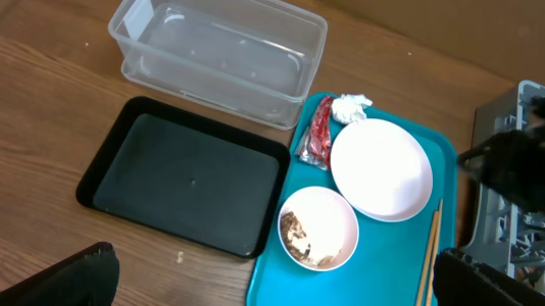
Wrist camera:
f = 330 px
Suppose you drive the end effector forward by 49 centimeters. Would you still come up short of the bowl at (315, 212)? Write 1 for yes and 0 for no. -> 0
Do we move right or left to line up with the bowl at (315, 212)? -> Right, that's it.
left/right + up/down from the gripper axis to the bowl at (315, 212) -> It's 5.9 centimeters right and 24.8 centimeters down in the gripper's frame.
